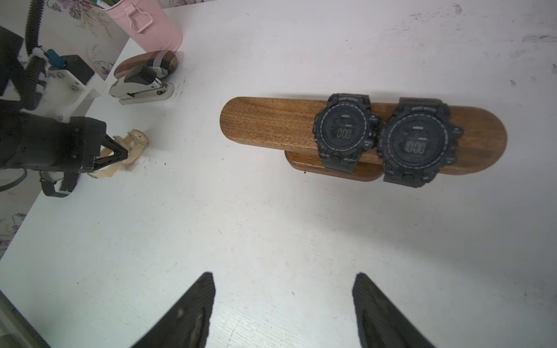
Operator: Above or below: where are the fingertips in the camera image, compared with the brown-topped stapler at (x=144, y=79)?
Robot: below
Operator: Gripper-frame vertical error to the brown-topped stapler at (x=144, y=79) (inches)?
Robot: up 2.8 in
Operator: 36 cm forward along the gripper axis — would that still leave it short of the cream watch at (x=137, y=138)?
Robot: no
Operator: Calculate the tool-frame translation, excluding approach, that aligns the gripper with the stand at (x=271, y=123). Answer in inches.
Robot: left 0.4 in, then up 1.6 in
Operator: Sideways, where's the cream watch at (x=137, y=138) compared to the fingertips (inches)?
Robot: left 10.6 in
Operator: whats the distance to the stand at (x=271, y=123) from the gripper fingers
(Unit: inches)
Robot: 5.8 in
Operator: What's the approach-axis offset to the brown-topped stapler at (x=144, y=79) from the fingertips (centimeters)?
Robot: 34.2 cm
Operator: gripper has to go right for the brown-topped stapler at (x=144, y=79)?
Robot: no
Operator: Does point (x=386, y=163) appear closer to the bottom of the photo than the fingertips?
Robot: no
